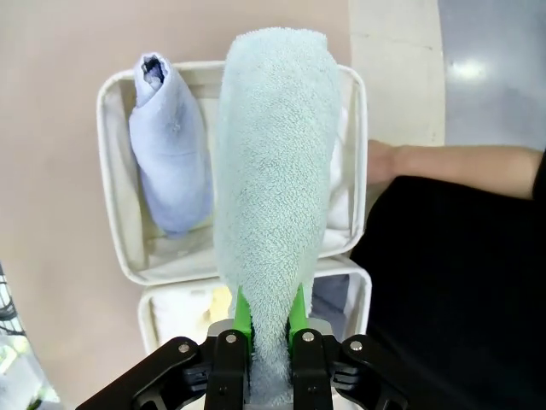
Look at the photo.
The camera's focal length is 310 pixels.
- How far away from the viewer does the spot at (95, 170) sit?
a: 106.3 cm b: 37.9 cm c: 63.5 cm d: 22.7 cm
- b: 37.9 cm
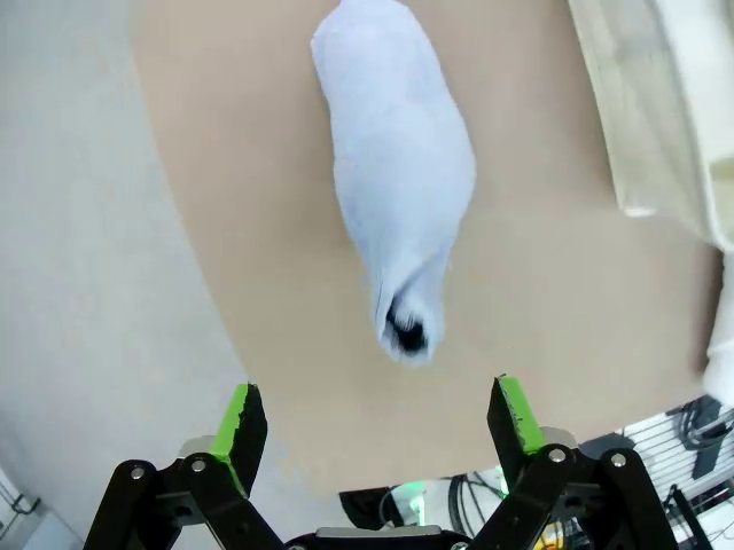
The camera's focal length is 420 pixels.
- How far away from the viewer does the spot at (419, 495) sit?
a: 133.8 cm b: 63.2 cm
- b: 63.2 cm
